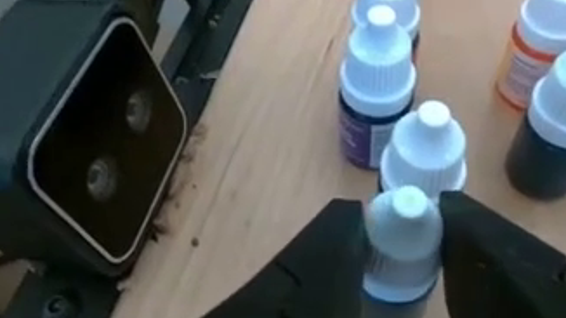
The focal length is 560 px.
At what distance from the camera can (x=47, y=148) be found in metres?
0.105

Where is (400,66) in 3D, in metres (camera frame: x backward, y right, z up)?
(-0.120, 0.026, 0.020)

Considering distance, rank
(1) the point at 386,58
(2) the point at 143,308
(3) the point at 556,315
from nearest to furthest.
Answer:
1. (3) the point at 556,315
2. (1) the point at 386,58
3. (2) the point at 143,308

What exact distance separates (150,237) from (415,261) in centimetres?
7.4

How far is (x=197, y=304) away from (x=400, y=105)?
6.6 centimetres

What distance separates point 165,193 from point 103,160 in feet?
0.107

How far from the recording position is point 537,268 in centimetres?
7.1

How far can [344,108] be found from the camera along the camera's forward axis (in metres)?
0.135

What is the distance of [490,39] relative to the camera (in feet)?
0.564

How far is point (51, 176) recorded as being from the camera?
0.351 ft

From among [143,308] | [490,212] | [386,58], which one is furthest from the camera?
[143,308]

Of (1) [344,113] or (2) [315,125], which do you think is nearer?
(1) [344,113]

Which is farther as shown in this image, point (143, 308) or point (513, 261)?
point (143, 308)

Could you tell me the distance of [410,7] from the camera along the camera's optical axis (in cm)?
13.3

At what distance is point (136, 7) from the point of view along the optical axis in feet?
0.483

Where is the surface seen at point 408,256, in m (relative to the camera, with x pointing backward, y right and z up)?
(-0.099, 0.022, -0.017)

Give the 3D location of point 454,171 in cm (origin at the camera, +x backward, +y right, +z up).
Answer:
(-10.7, 3.3, -0.2)

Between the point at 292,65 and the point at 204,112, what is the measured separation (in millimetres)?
31

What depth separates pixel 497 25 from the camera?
0.174 m

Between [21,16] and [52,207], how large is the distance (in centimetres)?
4.0

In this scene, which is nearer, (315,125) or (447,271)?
(447,271)

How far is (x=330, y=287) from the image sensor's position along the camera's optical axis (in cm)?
6.8

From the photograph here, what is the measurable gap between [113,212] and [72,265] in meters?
0.015
